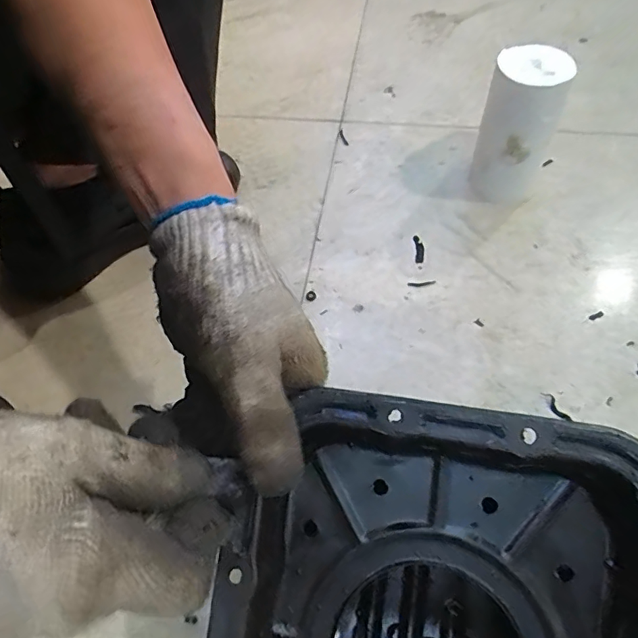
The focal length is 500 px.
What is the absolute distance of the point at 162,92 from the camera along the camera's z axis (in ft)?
0.854

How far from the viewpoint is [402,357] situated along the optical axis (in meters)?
0.476

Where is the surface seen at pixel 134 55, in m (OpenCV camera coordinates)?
(-0.099, -0.140, 0.266)

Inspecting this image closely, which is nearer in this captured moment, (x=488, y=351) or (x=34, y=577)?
(x=34, y=577)

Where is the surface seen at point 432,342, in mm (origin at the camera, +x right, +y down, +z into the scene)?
(109, 23, 479)

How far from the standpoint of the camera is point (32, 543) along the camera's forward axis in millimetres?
164

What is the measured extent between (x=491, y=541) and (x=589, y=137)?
55.6cm

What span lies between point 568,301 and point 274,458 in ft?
1.308

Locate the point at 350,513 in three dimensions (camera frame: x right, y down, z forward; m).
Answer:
(0.017, 0.104, 0.266)

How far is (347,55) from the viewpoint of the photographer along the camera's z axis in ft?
2.460

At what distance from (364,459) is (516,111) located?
1.244ft

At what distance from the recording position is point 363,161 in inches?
25.10

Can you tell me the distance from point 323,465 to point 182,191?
0.160 metres

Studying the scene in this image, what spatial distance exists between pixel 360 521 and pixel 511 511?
0.077 meters

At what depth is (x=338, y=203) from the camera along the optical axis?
23.21 inches

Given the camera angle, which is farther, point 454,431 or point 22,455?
point 454,431

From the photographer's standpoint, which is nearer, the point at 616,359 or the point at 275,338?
the point at 275,338

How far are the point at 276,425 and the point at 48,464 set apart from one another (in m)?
0.090

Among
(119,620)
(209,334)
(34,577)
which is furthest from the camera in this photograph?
(119,620)

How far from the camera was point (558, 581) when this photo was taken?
0.810ft

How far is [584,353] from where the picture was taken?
0.471m

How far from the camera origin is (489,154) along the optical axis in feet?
1.742

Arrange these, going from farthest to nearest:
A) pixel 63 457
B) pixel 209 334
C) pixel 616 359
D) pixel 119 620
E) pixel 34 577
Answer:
pixel 616 359 > pixel 119 620 > pixel 209 334 > pixel 63 457 > pixel 34 577
